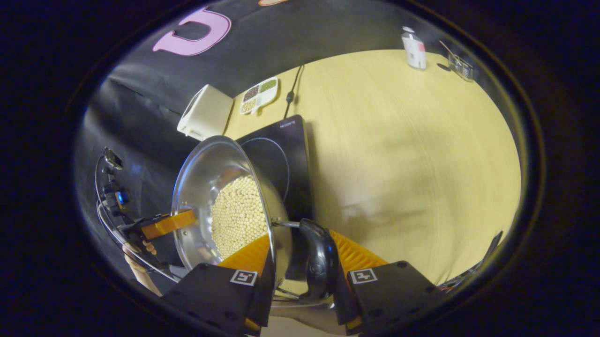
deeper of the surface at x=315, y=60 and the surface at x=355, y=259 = surface at x=315, y=60
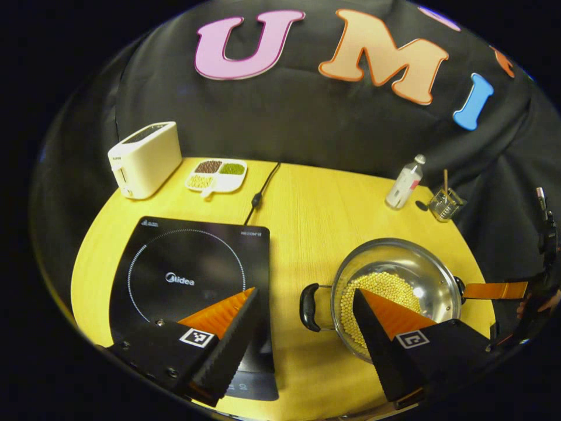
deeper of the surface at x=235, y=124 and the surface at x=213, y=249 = surface at x=235, y=124
